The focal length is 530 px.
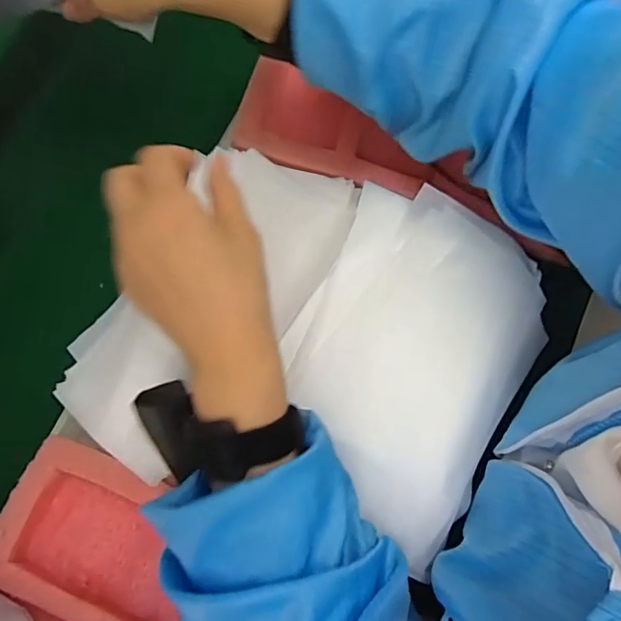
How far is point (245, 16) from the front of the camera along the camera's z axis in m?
0.372

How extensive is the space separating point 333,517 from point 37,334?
32.5cm

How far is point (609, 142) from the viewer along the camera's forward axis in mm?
277

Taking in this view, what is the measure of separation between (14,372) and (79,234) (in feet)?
0.462

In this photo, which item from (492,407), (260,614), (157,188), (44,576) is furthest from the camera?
(492,407)

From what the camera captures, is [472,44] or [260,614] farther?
[472,44]

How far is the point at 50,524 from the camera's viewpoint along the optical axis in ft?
1.145

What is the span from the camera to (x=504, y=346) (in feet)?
1.338

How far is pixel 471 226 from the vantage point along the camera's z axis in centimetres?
40.1

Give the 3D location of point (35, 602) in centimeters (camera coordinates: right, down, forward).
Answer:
(-17.6, 18.7, 31.9)

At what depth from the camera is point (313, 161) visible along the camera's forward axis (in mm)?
439

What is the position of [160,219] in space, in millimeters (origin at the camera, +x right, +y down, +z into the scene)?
(-77, -45, 274)

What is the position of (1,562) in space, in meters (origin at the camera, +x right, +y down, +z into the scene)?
(-0.201, 0.165, 0.326)

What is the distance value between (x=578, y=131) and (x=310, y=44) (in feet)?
0.564

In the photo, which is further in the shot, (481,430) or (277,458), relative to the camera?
(481,430)

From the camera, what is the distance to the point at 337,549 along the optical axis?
0.277m

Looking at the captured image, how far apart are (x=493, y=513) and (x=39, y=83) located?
19.24 inches

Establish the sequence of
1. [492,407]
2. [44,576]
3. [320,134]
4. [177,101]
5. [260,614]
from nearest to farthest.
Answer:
[260,614] → [44,576] → [492,407] → [320,134] → [177,101]

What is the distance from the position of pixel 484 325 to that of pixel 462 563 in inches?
7.24

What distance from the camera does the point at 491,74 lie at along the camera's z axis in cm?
32.6

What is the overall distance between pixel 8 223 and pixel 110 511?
0.280 meters

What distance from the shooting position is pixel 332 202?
1.391ft

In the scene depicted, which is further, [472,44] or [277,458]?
[472,44]
